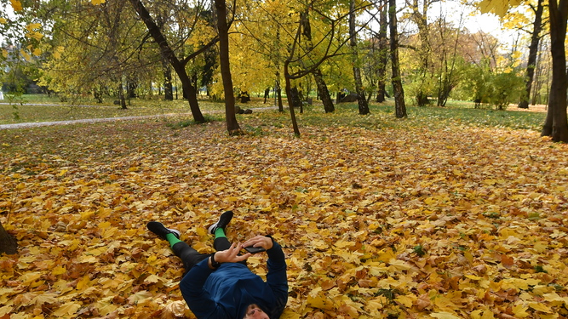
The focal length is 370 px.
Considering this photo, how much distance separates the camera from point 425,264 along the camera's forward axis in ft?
11.2

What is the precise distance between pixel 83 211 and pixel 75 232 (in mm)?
662

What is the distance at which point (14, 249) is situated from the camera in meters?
3.43

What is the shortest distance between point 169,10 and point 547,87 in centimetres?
4503

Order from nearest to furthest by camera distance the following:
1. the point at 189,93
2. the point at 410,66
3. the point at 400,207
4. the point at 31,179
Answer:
1. the point at 400,207
2. the point at 31,179
3. the point at 189,93
4. the point at 410,66

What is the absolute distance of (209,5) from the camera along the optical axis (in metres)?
12.6

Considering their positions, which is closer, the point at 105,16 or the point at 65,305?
the point at 65,305

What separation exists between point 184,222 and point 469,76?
24.1 m

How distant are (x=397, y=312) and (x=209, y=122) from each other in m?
11.7

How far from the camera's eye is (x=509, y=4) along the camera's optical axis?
2.02 m

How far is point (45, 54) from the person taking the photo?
33.3ft

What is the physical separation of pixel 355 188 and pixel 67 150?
698 cm

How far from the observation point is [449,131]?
11.9 m

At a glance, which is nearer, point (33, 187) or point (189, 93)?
point (33, 187)

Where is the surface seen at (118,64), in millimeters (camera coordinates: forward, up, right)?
(11178, 2816, -4951)

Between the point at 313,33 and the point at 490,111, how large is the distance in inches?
484

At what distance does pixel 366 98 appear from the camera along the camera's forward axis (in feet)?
65.1

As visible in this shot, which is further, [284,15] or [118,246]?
[284,15]

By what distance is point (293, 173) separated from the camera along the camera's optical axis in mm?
6659

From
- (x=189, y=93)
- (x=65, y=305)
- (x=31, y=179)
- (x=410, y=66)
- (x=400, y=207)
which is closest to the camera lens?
(x=65, y=305)

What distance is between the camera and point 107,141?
33.2 feet

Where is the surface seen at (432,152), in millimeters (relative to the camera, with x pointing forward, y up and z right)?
(8325, 125, 3282)

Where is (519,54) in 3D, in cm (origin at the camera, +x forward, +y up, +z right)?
(1398, 375, 855)
